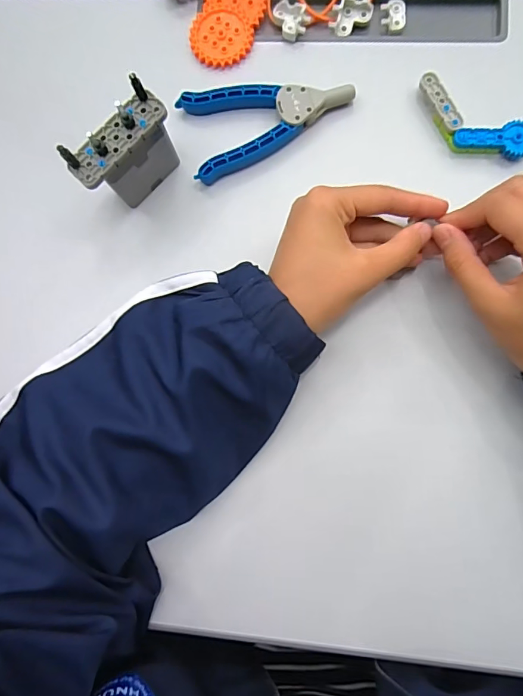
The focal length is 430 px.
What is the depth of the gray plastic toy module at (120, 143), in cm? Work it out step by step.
Opposite edges: (164, 104), (83, 186)
Actual size parallel to the image plane ~ 8.1 cm
Size in pixels = sqrt((164 - 83)**2 + (186 - 104)**2) = 115 px
Depth = focal length * actual size / size in pixels = 430 * 8.1 / 115 = 30.3 cm
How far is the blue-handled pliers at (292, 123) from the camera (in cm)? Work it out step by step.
Opposite edges: (195, 178), (354, 87)
Actual size parallel to the image plane ~ 14.0 cm
Size in pixels = sqrt((354 - 195)**2 + (178 - 87)**2) = 183 px
Depth = focal length * actual size / size in pixels = 430 * 14.0 / 183 = 32.9 cm
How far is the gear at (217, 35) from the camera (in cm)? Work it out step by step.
Opposite edges: (188, 39), (253, 39)
Actual size parallel to the image plane ~ 5.1 cm
Size in pixels = 253 - 188 = 65 px
Depth = focal length * actual size / size in pixels = 430 * 5.1 / 65 = 33.7 cm
